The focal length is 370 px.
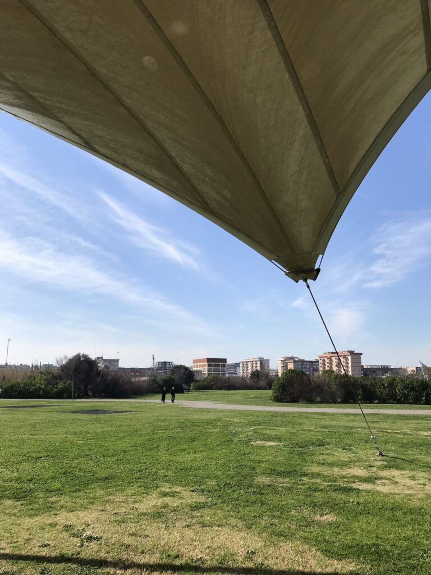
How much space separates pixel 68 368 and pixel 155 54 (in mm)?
34224

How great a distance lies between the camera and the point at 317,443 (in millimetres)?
9703

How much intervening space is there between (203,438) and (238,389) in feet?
149

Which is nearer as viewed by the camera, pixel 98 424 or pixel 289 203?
pixel 289 203

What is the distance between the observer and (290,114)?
318cm

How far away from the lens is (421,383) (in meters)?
22.3

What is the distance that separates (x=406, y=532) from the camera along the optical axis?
445cm

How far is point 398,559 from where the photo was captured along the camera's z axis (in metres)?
3.81

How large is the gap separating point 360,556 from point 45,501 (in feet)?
14.2

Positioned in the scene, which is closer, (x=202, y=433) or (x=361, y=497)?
(x=361, y=497)

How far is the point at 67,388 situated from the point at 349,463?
2732 cm

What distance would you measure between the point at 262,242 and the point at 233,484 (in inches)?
160

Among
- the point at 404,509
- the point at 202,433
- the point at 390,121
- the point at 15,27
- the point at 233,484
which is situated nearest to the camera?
the point at 15,27

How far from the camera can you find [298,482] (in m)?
6.39

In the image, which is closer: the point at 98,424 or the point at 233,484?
the point at 233,484

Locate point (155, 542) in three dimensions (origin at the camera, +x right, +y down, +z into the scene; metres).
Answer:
(-0.67, 2.88, 4.21)

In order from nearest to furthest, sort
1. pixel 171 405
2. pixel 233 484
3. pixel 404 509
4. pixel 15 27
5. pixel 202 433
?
pixel 15 27, pixel 404 509, pixel 233 484, pixel 202 433, pixel 171 405

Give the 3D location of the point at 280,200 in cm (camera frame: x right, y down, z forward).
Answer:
(77, -103, 441)

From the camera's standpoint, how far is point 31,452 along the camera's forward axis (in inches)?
340

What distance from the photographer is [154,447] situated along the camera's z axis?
9.23 meters

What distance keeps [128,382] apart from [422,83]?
36.1 metres

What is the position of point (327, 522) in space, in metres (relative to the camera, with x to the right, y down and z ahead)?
(1.42, 2.98, 4.73)

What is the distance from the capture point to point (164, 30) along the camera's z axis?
2.47m
